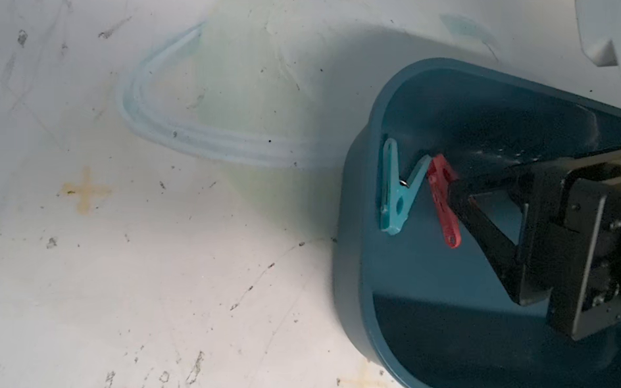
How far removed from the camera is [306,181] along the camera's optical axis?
0.272 meters

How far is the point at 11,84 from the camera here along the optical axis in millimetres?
230

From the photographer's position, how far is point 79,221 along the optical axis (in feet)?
0.746

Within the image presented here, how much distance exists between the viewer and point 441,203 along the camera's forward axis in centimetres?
28.7

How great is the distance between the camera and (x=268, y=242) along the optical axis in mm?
257

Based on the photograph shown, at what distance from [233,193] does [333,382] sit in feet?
0.384

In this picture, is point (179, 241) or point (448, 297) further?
point (448, 297)

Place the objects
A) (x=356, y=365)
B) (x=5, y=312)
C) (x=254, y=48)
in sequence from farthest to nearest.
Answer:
(x=254, y=48) > (x=356, y=365) > (x=5, y=312)

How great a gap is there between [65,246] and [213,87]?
11.6cm

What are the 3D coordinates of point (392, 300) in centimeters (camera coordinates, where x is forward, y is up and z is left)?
(27.2, -6.2, -5.0)

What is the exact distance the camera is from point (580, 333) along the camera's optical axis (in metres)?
0.175

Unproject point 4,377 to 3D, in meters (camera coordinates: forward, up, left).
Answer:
(0.203, -0.081, 0.146)

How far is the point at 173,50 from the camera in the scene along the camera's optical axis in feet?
0.858

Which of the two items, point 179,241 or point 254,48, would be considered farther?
point 254,48

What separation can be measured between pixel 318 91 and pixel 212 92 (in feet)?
0.224

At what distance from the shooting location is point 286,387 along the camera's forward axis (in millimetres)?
244

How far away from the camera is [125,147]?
242mm

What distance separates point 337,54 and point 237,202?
4.61 inches

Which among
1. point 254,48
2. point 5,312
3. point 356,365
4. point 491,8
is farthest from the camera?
point 491,8

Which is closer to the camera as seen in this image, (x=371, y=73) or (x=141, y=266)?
(x=141, y=266)

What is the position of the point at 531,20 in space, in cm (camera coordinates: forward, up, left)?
(36.4, 13.0, -17.6)

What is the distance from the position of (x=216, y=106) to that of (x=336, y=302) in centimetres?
13.0

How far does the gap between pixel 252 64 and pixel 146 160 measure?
8.5cm
